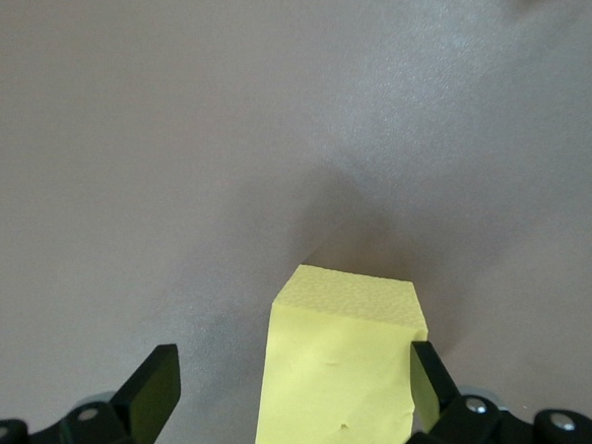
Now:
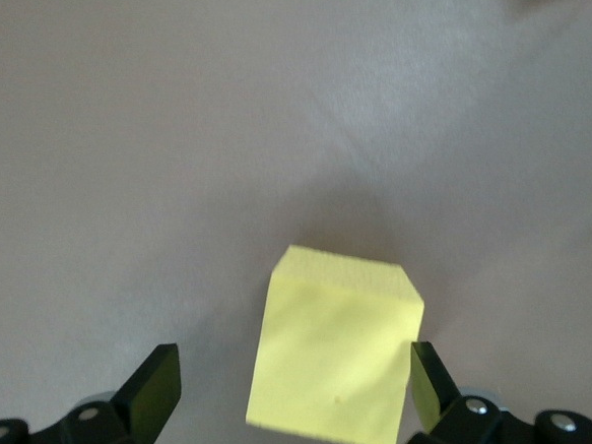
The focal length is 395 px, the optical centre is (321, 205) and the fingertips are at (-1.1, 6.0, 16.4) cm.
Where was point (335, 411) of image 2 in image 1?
[343, 439]
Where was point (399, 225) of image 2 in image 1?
[408, 242]
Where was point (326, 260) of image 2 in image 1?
[333, 281]
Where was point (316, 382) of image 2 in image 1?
[322, 410]
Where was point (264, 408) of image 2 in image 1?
[272, 436]
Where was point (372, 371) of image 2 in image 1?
[378, 399]
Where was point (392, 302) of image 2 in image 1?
[395, 327]
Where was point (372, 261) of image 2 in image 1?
[382, 280]
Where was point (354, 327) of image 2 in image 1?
[358, 354]
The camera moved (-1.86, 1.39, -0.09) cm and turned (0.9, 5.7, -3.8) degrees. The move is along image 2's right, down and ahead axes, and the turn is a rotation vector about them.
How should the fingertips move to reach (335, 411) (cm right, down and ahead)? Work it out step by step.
In image 1: (343, 439)
Lens distortion: small
Without the rotation = (343, 439) rotated by (-0.9, -5.7, 3.8) degrees = (288, 447)
Parallax in x = 288 − 335 = -47 px
Pixels from centre = 288 − 321 = -33 px
Depth = (focal length × move right − pixels from centre × move ahead) ÷ parallax = (395 × (-1.86) − (-33) × (-0.09)) ÷ (-47) = (-734.7 − 2.97) ÷ (-47) = -737.67 ÷ (-47) = 15.7 cm
Right of the camera = (x − centre x) × depth ÷ focal length = (335 − 321) × 15.7 ÷ 395 = 0.6 cm
Down from the camera = (y − centre y) × depth ÷ focal length = (411 − 205) × 15.7 ÷ 395 = 8.2 cm
Offset = (right, down, depth) − fingertips = (0.6, 8.2, 15.7) − (-1.1, 6.0, 16.4) = (1.7, 2.2, -0.7) cm
Between the fingers? no
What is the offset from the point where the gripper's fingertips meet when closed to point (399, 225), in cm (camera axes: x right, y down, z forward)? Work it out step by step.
In image 1: (408, 242)
Lens distortion: small
Without the rotation = (408, 242) rotated by (-0.9, -5.7, 3.8) degrees = (365, 252)
Parallax in x = 365 − 399 = -34 px
Pixels from centre = 365 − 321 = 44 px
Depth = (focal length × move right − pixels from centre × move ahead) ÷ parallax = (395 × (-1.86) − 44 × (-0.09)) ÷ (-34) = (-734.7 − (-3.96)) ÷ (-34) = -730.74 ÷ (-34) = 21.5 cm
Right of the camera = (x − centre x) × depth ÷ focal length = (399 − 321) × 21.5 ÷ 395 = 4.2 cm
Down from the camera = (y − centre y) × depth ÷ focal length = (225 − 205) × 21.5 ÷ 395 = 1.1 cm
Offset = (right, down, depth) − fingertips = (4.2, 1.1, 21.5) − (-1.1, 6.0, 16.4) = (5.3, -4.9, 5.1) cm
Between the fingers? no
